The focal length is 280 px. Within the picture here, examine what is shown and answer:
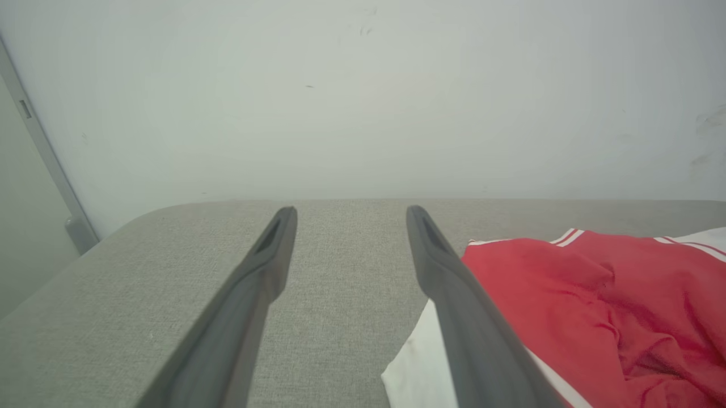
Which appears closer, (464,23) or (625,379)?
(625,379)

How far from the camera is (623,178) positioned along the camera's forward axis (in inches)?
23.55

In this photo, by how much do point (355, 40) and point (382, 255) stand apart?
0.386 meters

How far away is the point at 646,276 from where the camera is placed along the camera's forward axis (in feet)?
0.724

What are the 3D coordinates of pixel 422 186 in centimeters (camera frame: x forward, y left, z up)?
(61.8, -13.6, 2.0)

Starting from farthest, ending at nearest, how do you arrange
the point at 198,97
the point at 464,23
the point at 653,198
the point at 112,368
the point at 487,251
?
the point at 653,198 → the point at 198,97 → the point at 464,23 → the point at 487,251 → the point at 112,368

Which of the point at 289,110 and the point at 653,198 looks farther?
the point at 653,198

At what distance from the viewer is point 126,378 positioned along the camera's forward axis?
0.202 meters

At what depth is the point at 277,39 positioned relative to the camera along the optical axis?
492mm

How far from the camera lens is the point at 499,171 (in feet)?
1.963

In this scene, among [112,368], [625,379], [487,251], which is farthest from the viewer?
[487,251]

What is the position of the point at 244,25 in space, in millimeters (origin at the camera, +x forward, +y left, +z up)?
(482, 204, 301)

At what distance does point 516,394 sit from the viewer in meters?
0.048

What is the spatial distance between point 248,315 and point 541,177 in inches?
27.01

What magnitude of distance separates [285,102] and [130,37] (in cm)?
30.3

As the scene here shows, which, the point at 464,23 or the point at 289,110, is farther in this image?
the point at 289,110

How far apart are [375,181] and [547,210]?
0.327 meters

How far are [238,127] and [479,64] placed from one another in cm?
48.1

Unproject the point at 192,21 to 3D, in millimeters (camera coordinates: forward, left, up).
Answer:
(480, 298, 310)

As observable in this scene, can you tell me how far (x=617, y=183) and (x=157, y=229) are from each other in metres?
0.898

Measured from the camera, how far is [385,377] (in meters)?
0.199

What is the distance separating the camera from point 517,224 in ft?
1.213

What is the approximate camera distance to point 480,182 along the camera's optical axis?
0.611 meters
